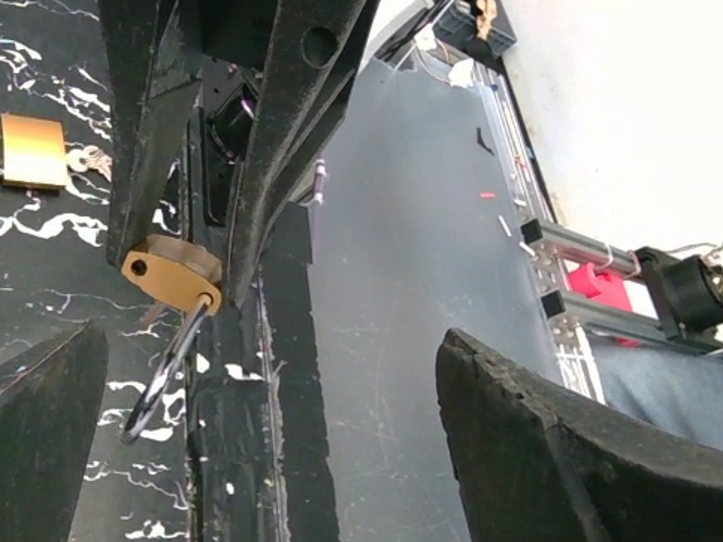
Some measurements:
Prompt: Checking: how far is the spot at pixel column 683, row 185 from my camera right now? Write numbers in words.
Response: two hundred thirty-four centimetres

Prompt: So how far away from us is the spot at pixel column 254, row 296 in this picture? Write numbers in words.
Response: fifty-five centimetres

Prompt: Please give distance of the held padlock at column 172, row 273 from the spot at pixel column 548, row 47. Write numbers in words.
Response: two hundred ninety-one centimetres

Prompt: Camera distance of the held padlock at column 172, row 273? Write numbers in words.
Response: eighteen centimetres

Prompt: Could you tell me how far apart the spot at pixel column 683, row 185 and the spot at pixel column 553, row 93 really are? Write numbers in words.
Response: sixty-eight centimetres

